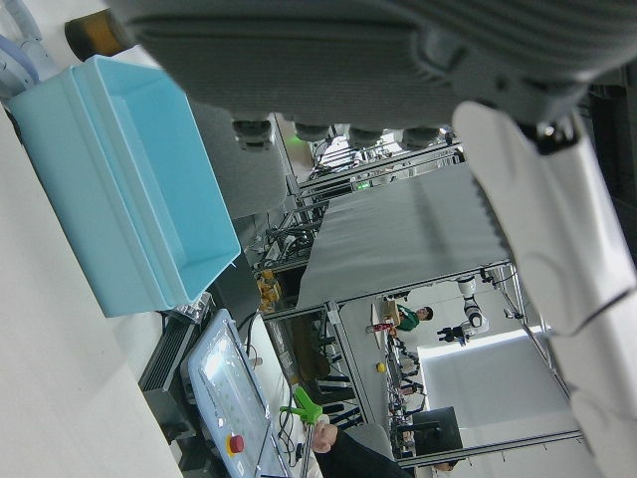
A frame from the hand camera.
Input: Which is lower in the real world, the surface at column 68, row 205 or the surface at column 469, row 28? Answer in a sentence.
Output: The one that's lower is the surface at column 68, row 205.
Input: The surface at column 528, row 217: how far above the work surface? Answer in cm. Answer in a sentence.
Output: Measured up from the work surface, the surface at column 528, row 217 is at 44.9 centimetres.
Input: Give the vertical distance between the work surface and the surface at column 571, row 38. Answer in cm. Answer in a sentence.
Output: Relative to the work surface, the height of the surface at column 571, row 38 is 45.5 centimetres.
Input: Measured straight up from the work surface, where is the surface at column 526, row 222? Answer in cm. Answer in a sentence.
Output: The surface at column 526, row 222 is 44.8 centimetres above the work surface.
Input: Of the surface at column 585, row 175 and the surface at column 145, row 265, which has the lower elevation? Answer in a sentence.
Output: The one that's lower is the surface at column 145, row 265.
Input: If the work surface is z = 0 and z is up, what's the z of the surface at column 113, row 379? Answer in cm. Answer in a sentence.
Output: Measured up from the work surface, the surface at column 113, row 379 is at 0.0 centimetres.
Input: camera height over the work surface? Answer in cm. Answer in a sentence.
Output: The camera is 42.9 centimetres above the work surface.
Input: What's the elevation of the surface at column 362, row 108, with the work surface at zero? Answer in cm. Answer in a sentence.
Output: Measured up from the work surface, the surface at column 362, row 108 is at 42.3 centimetres.
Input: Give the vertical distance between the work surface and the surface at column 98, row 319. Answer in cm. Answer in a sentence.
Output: Relative to the work surface, the height of the surface at column 98, row 319 is 0.0 centimetres.
